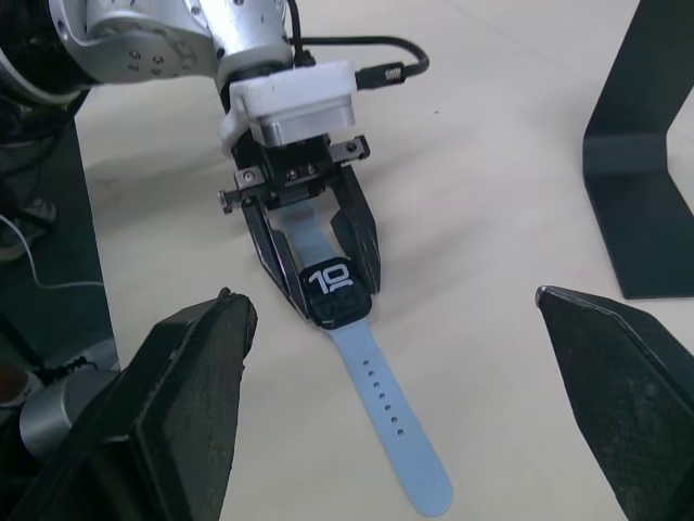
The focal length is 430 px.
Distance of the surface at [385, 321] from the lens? 0.227 m
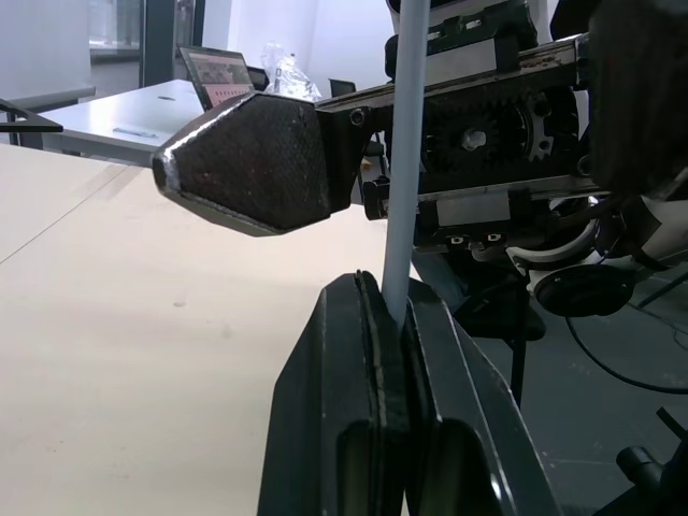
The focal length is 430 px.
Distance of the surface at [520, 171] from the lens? 0.124 m
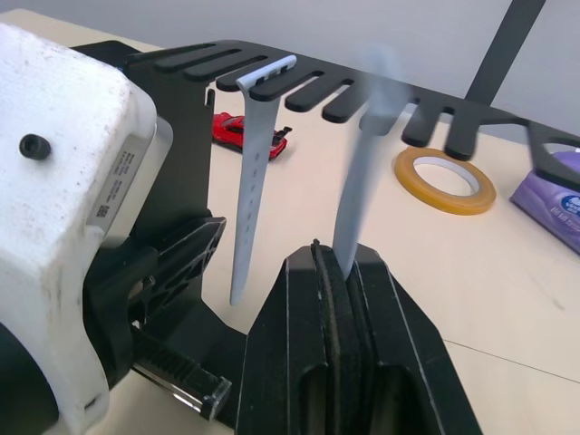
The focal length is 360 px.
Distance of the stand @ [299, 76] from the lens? 0.087 m
